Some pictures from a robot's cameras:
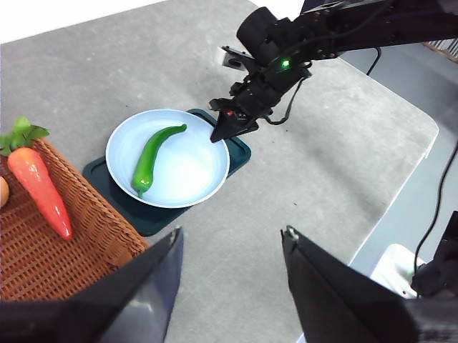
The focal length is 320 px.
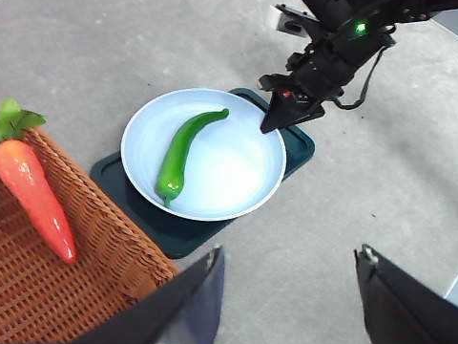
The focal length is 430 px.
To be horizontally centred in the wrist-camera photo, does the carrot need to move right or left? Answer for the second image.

right

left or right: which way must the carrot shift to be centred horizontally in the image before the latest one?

right

